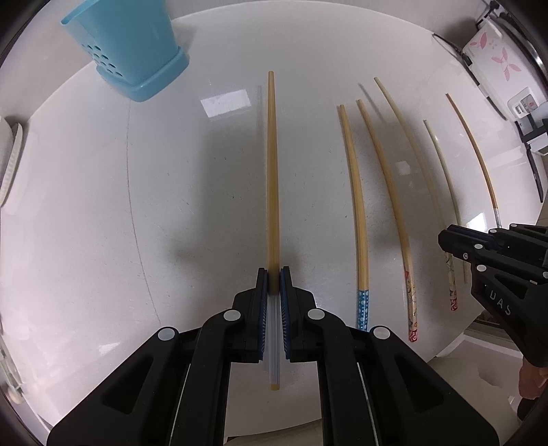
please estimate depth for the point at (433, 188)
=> 6.6 inches
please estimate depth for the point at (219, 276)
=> 5.8 inches
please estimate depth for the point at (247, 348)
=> 2.5 inches
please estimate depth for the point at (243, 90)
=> 6.5 inches
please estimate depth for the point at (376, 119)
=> 6.7 inches
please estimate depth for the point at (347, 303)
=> 5.9 inches
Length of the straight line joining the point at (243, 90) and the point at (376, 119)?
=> 5.1 inches
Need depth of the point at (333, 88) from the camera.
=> 6.8 inches
